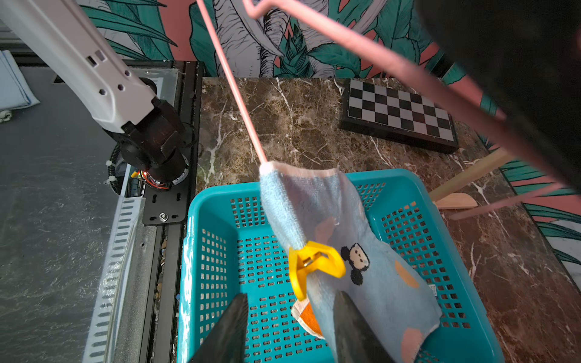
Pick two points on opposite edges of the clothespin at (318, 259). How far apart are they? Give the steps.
Physical size: about 3.0 cm
Endpoints: (290, 277), (336, 249)
Apparent size = sqrt((336 - 290)^2 + (277 - 249)^2) = 54 px
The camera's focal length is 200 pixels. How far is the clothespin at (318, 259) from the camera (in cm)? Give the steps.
Distance = focal length * physical size / apparent size = 200 * 3.0 / 54 = 11.1 cm
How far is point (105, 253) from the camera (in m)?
0.323
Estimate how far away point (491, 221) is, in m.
0.425
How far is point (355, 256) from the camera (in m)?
0.272
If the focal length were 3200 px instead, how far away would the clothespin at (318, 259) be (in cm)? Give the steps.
Distance = focal length * physical size / apparent size = 3200 * 3.0 / 54 = 177.8 cm
